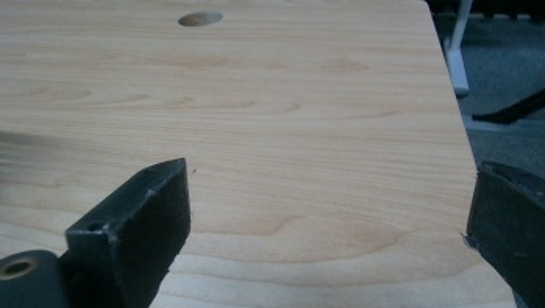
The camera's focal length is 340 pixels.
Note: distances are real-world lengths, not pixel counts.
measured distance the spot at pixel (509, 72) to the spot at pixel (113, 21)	156.2 centimeters
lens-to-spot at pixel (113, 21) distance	41.4 centimeters
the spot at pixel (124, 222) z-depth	6.6 centimeters
